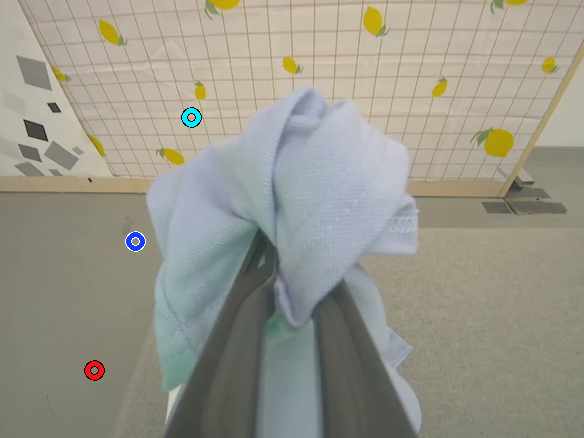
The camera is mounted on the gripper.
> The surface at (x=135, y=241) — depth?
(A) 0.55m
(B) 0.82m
(B) 0.82m
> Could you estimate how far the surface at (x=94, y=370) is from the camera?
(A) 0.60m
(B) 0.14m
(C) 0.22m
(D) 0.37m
(A) 0.60m
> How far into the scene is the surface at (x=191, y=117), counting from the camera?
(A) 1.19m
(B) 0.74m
(B) 0.74m
